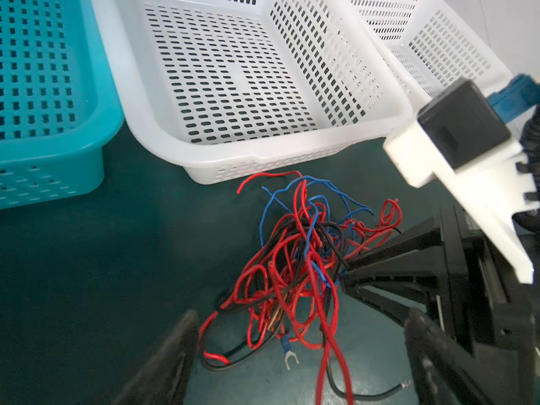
- remaining stroke from the gripper tips to the blue fork terminal located at (287, 350): 6.1 cm
- the blue fork terminal located at (287, 350) offset from gripper (L/R): 1.0 cm left
